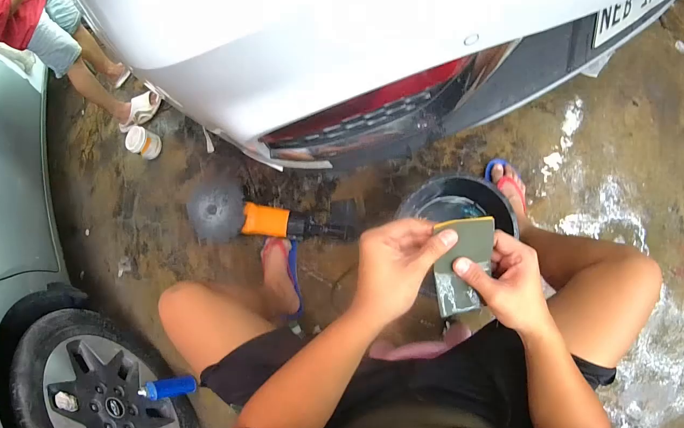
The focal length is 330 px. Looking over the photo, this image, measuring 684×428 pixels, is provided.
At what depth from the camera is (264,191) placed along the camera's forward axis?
1017 mm

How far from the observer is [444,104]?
16.90 inches

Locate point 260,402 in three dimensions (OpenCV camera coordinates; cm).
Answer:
(-10.3, 21.5, 33.4)

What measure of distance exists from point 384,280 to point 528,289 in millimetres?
162

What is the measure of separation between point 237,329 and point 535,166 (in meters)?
0.848

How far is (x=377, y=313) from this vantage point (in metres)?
0.339

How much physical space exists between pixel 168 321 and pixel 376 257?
13.72 inches

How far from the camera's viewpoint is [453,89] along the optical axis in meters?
0.404

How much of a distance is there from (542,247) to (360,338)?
480 mm

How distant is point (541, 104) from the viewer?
0.832m

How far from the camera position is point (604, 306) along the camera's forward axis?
0.338 m

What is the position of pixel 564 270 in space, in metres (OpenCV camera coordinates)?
(0.404, 0.107, 0.504)

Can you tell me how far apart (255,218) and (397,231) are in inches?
23.74

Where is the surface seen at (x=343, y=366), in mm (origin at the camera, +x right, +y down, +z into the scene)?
(-3, 171, 348)

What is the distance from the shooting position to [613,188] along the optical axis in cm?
73.4

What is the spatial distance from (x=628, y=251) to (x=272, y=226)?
0.807 metres

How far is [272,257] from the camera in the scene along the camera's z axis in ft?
2.903

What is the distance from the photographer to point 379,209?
91.6 centimetres
